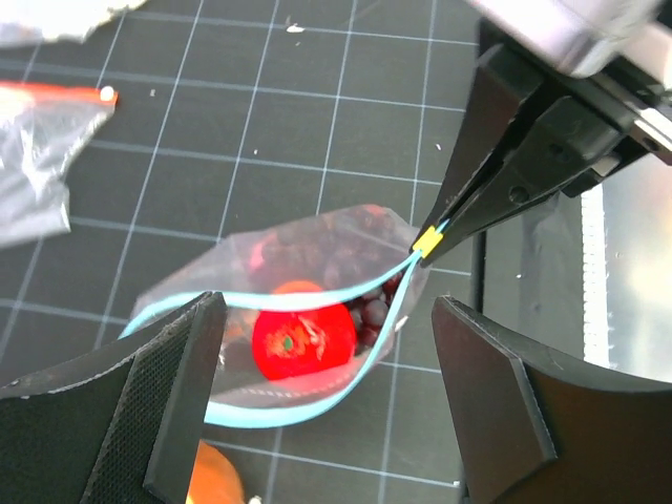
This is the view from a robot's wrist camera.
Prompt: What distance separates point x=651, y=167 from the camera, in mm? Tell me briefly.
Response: Around 475 mm.

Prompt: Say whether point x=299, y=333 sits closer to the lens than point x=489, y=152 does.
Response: no

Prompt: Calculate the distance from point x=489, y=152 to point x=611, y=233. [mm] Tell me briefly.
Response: It's about 381 mm.

